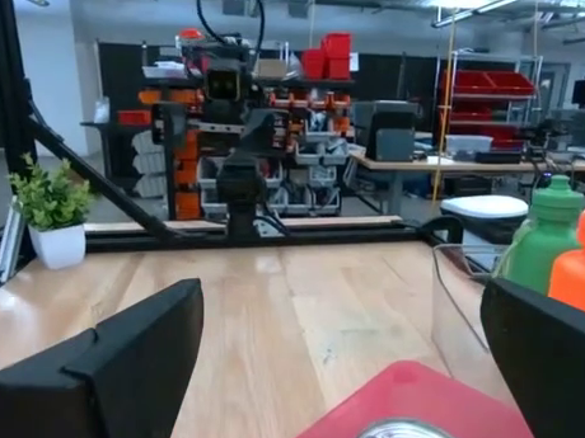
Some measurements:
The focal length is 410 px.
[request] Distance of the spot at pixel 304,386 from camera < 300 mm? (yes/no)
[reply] no
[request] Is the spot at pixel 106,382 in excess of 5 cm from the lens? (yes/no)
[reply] yes
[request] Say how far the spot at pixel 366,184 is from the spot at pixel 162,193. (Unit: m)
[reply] As the crow flies, the spot at pixel 366,184 to the spot at pixel 162,193 is 1.555 m.
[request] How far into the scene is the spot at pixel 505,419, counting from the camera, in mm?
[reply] The camera is separated from the spot at pixel 505,419 by 279 mm.
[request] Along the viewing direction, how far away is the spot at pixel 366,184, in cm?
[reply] The z-distance from the camera to the spot at pixel 366,184 is 327.3 cm.
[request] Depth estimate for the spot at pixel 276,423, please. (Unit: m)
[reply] In this image, the depth of the spot at pixel 276,423 is roughly 0.354 m.
